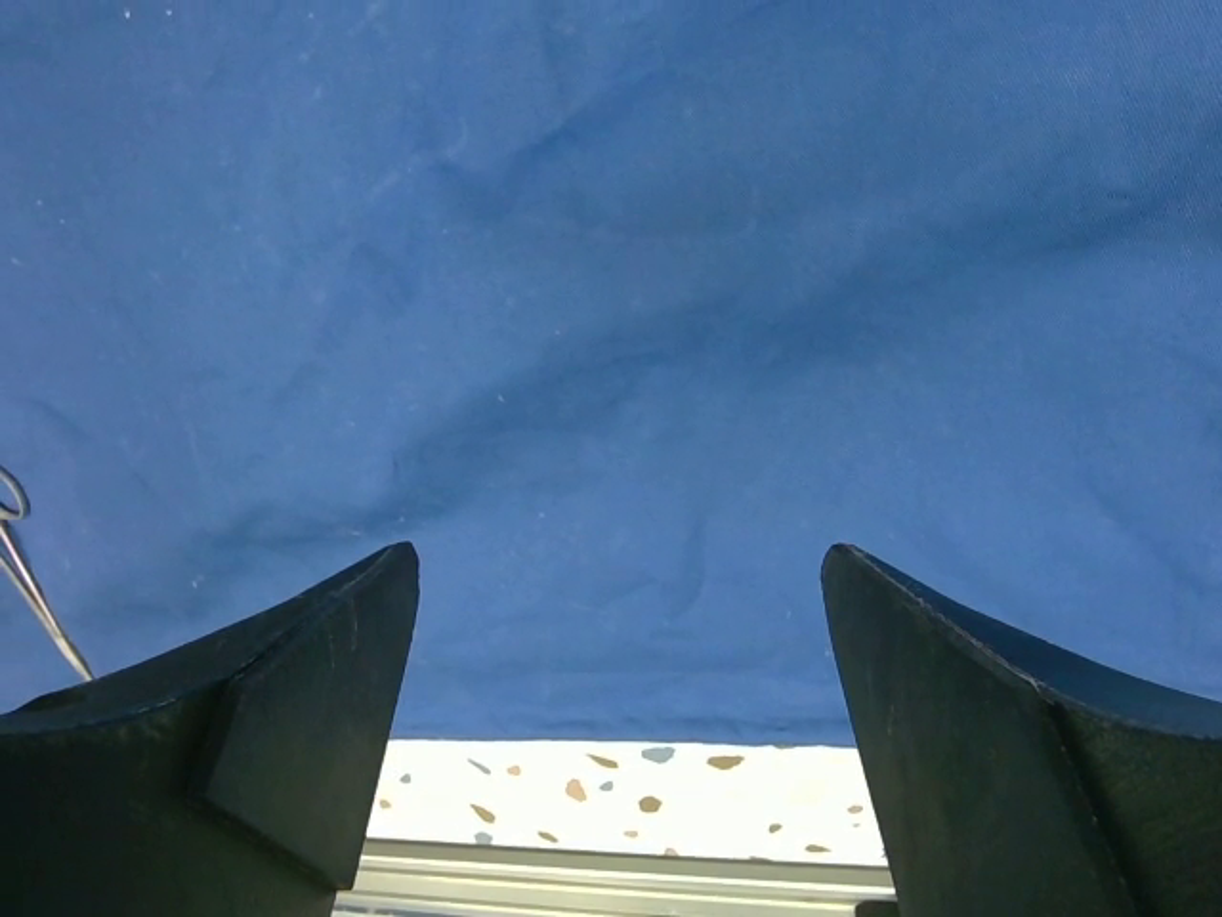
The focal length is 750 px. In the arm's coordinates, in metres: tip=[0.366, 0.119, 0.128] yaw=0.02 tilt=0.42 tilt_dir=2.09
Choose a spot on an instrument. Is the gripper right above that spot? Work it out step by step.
Instrument: pixel (14, 564)
Where the gripper would land: (689, 372)
Gap right in the image ≈ -0.335 m
Gap up in the image ≈ -0.134 m
Image right, in the arm's axes = (cos(yaw), sin(yaw)) = (cos(0.02), sin(0.02)) = (1.000, 0.020)
Image up, in the arm's axes = (-sin(yaw), cos(yaw)) = (-0.020, 1.000)
Move = gap right * image right + gap up * image up = -0.335 * (1.000, 0.020) + (-0.134) * (-0.020, 1.000) = (-0.332, -0.141) m
Target = tip + move = (0.366, 0.119) + (-0.332, -0.141) = (0.034, -0.022) m
Distance to move = sqrt((-0.332)^2 + (-0.141)^2) = 0.361 m
Lined up (within 0.02 m)? 0.361 >= 0.02, so no
